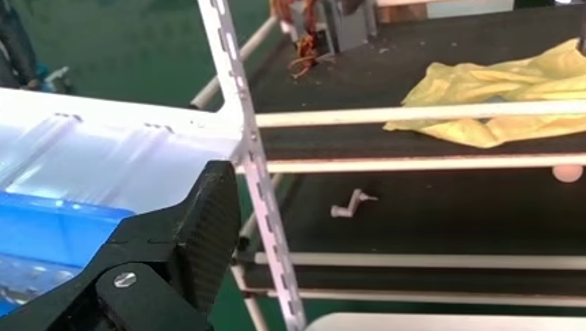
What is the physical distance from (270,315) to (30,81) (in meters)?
2.71

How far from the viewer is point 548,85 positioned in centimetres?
108.6

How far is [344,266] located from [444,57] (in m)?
0.56

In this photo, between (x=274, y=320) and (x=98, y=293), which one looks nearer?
(x=98, y=293)

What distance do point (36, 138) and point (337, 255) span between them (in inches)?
32.77

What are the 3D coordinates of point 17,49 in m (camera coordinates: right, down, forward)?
(-1.496, -0.643, 3.526)

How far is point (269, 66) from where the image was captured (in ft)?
5.06

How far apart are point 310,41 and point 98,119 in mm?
911

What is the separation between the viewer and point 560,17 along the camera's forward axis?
4.994ft

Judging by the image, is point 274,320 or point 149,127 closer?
point 149,127

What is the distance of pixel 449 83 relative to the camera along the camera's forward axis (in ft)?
4.01

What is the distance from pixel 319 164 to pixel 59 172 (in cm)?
61.9

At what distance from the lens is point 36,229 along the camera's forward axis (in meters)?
0.51

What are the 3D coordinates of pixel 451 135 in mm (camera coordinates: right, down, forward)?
(313, -59, 1137)

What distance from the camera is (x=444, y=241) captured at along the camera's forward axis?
137.5 cm

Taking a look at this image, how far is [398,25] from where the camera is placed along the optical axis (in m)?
1.63

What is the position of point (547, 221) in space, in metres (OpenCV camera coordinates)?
(0.617, 0.138, 1.370)

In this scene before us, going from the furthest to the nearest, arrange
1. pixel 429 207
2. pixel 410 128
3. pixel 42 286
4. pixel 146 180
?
1. pixel 429 207
2. pixel 410 128
3. pixel 146 180
4. pixel 42 286

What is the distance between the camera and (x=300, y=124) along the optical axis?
4.142 ft

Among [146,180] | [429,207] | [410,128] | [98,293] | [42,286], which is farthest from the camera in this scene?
[429,207]

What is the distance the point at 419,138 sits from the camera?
1179 mm

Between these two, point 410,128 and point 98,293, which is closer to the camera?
point 98,293

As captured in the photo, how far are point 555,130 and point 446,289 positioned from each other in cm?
43.9
